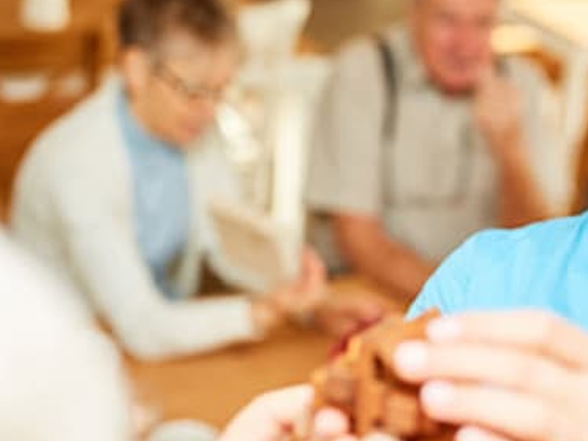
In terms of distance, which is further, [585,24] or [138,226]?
[585,24]

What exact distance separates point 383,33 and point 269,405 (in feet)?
4.42

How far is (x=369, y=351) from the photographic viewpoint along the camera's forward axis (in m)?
0.41

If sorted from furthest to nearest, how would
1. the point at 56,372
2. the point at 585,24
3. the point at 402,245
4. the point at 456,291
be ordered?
the point at 585,24 → the point at 402,245 → the point at 456,291 → the point at 56,372

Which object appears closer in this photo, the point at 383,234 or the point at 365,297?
the point at 365,297

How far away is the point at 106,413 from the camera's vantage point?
348 mm

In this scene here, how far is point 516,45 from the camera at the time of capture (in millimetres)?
2827

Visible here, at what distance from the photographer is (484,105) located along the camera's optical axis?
1.77 m

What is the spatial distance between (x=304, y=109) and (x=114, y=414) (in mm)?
2149

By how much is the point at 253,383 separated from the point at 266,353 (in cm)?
11

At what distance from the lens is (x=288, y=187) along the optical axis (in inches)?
96.4

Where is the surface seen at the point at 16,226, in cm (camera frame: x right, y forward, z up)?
(-36, 170, -1)

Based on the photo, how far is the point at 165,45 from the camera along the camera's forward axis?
5.13ft

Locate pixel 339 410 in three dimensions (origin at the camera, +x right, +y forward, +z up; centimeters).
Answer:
(2, 42, -6)

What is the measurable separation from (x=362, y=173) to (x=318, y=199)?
0.31 feet

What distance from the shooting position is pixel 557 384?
38 cm

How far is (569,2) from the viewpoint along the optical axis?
9.84 ft

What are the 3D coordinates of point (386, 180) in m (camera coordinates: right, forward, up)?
(0.13, 1.80, 0.06)

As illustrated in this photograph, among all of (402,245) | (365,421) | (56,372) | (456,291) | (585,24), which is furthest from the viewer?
(585,24)

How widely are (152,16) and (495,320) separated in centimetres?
127

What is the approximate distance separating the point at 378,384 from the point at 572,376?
63mm

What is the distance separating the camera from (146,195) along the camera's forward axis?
166 cm

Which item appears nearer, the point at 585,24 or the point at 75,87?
the point at 75,87
